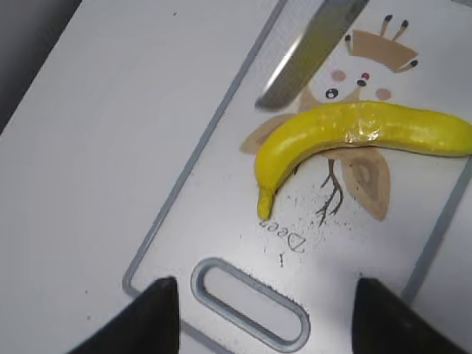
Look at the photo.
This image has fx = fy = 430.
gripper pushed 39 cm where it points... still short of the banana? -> no
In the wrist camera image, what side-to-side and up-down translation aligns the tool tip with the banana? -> Shift 7.5 cm to the right and 0.7 cm up.
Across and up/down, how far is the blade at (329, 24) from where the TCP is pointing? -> Move 6.2 cm to the right and 8.2 cm up.
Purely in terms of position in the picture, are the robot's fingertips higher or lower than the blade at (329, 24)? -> The robot's fingertips are lower in the picture.
